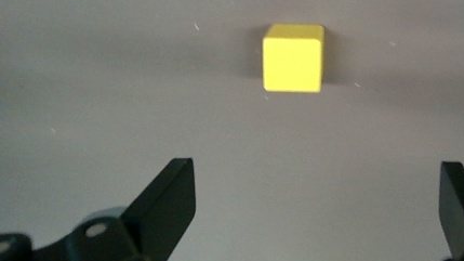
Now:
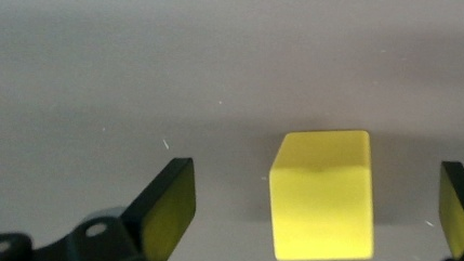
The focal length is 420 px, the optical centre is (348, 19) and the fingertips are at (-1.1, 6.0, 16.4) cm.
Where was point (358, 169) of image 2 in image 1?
[315, 41]
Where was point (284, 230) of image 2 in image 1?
[270, 72]
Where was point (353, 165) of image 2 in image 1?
[312, 38]
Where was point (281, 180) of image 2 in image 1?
[270, 44]
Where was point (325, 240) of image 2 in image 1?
[293, 79]
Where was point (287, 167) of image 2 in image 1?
[274, 37]
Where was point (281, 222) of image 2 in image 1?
[269, 68]
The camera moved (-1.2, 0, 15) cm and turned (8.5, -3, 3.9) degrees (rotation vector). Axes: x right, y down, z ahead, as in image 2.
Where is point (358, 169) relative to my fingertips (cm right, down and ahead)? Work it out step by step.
In image 1: (315, 41)
Lens distortion: small
Without the rotation = (315, 41) rotated by (-8.5, 3, -3.9) degrees = (340, 106)
Parallax in y = 106 - 169 = -63 px
Pixels from centre = 106 - 19 = 87 px
Depth = (focal length * move down - pixels from centre * move ahead) / parallax = (420 * 0 - 87 * 15) / (-63) = (0 - 1305) / (-63) = -1305 / (-63) = 20.7 cm
Right of the camera = (x - centre x) * depth / focal length = (358 - 348) * 20.7 / 420 = 0.5 cm
Down from the camera = (y - centre y) * depth / focal length = (169 - 19) * 20.7 / 420 = 7.4 cm
Offset = (right, down, depth) - fingertips = (0.5, 7.4, 20.7) - (-1.1, 6.0, 16.4) = (1.6, 1.4, 4.3) cm
Is that point where the fingertips would close? no
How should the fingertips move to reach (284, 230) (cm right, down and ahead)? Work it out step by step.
In image 1: (270, 72)
Lens distortion: small
Without the rotation = (270, 72) rotated by (-8.5, 3, -3.9) degrees = (297, 141)
Parallax in y = 141 - 230 = -89 px
Pixels from centre = 141 - 19 = 122 px
Depth = (focal length * move down - pixels from centre * move ahead) / parallax = (420 * 0 - 122 * 15) / (-89) = (0 - 1830) / (-89) = -1830 / (-89) = 20.6 cm
Right of the camera = (x - centre x) * depth / focal length = (284 - 348) * 20.6 / 420 = -3.1 cm
Down from the camera = (y - centre y) * depth / focal length = (230 - 19) * 20.6 / 420 = 10.3 cm
Offset = (right, down, depth) - fingertips = (-3.1, 10.3, 20.6) - (-1.1, 6.0, 16.4) = (-2.0, 4.3, 4.2) cm
Is that point where the fingertips would close? no
